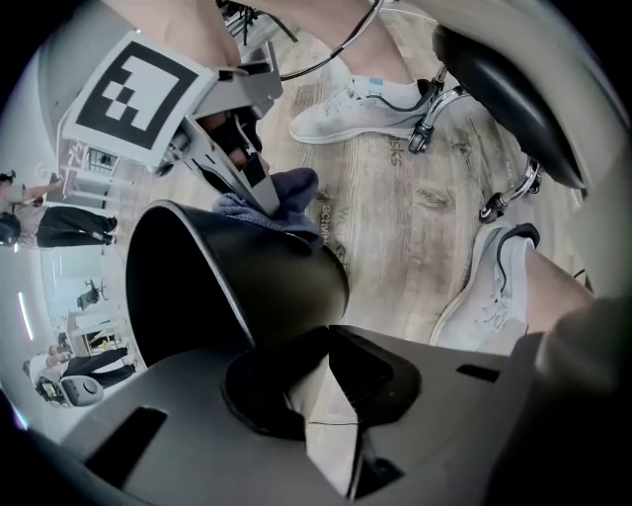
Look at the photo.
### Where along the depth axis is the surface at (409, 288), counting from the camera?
roughly 0.253 metres

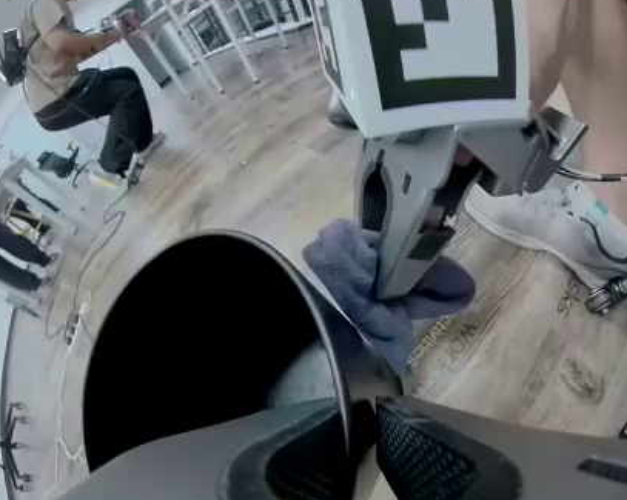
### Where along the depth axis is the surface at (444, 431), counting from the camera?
roughly 0.056 metres

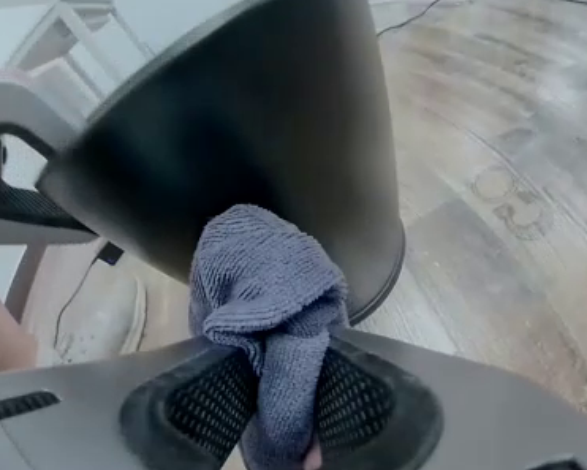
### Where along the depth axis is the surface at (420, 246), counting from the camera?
roughly 0.248 metres

